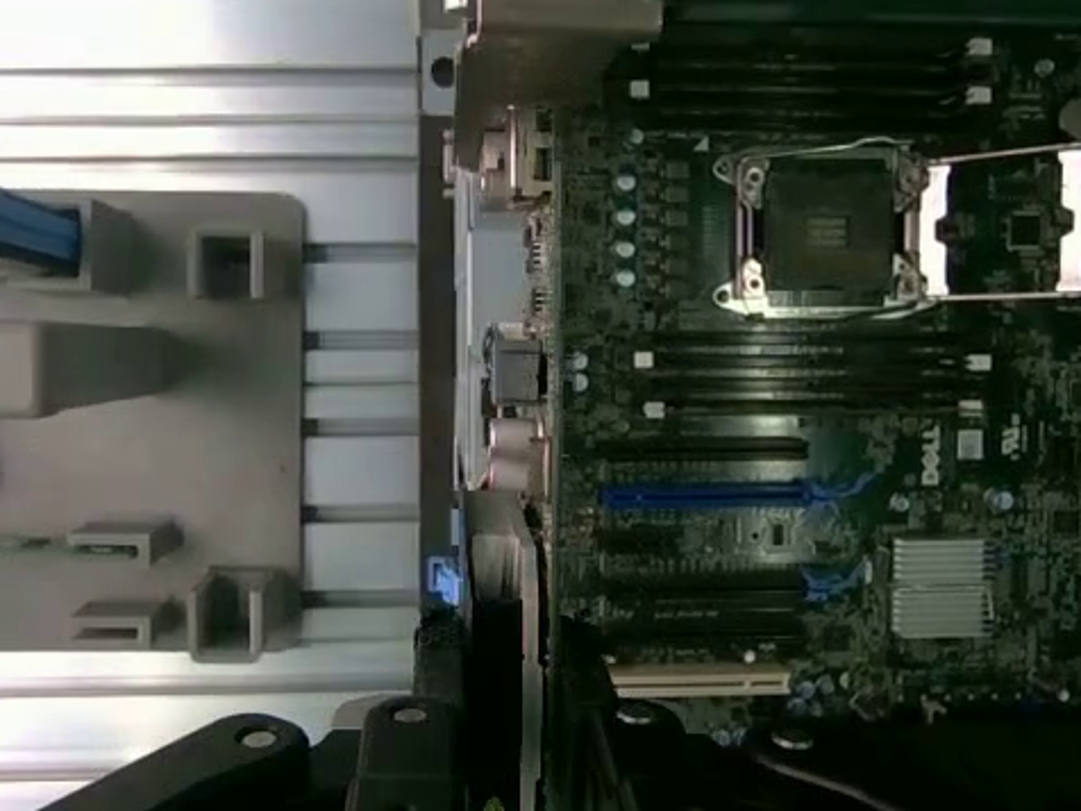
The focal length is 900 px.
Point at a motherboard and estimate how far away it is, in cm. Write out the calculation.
Pixel: (834, 255)
Edges: (838, 35), (838, 714)
Size in the image = 714 − 35 = 679 px
Actual size ≈ 30.4 cm
Depth = focal length × actual size / size in the image = 900 × 30.4 / 679 = 40.3 cm
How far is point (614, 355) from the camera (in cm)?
39.4
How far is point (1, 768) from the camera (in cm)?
41.4
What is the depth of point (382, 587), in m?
0.415
